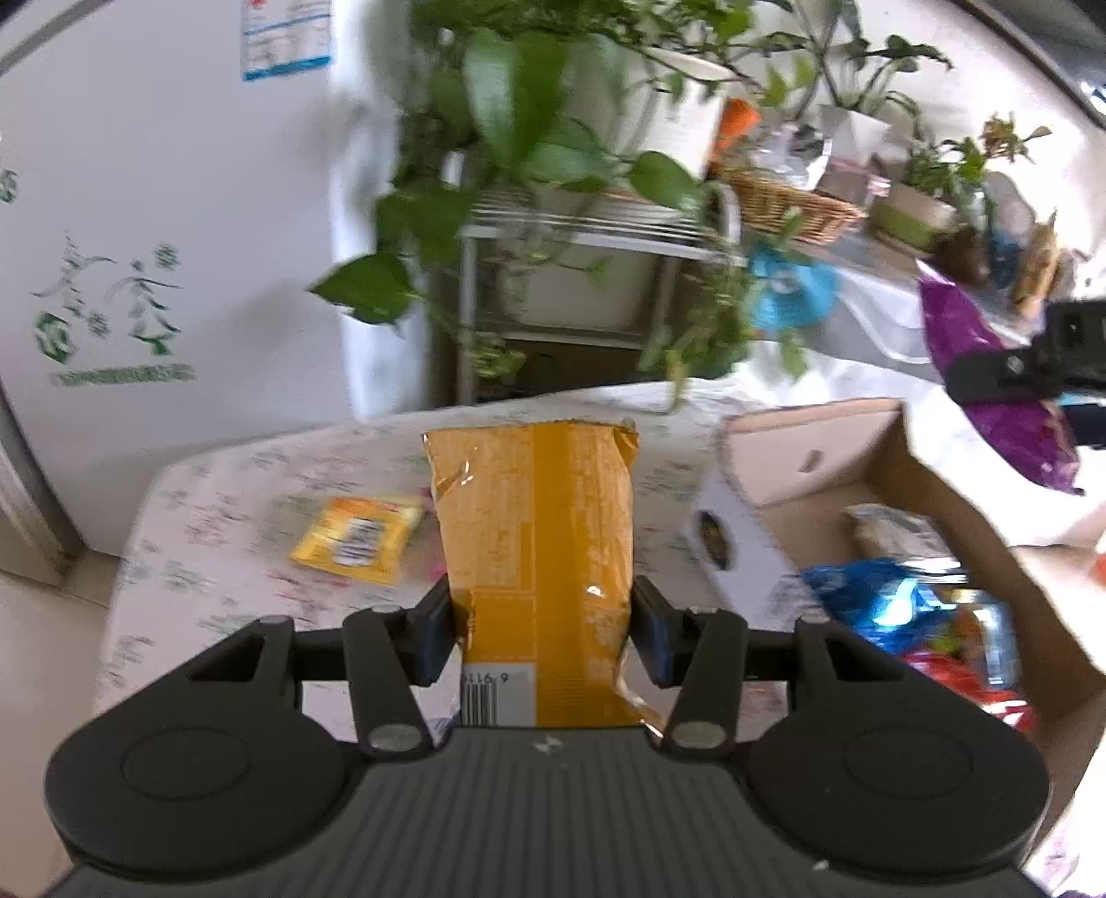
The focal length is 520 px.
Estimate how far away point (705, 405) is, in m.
0.46
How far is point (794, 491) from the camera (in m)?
0.33
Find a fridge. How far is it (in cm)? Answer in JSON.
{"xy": [139, 206], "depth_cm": 25.3}
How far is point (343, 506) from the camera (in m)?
0.30
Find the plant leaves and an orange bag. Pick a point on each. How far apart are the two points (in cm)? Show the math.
Plant leaves: at (505, 103), depth ≈ 21.8 cm
Orange bag: at (540, 552), depth ≈ 11.6 cm
Difference across the image ≈ 20.7 cm
Depth difference = 21.8 - 11.6 = 10.2 cm
Straight-line distance = √(difference across the image² + depth difference²) = √(20.7² + 10.2²) = 23.1 cm
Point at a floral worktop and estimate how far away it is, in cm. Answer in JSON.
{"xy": [229, 524], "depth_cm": 30.2}
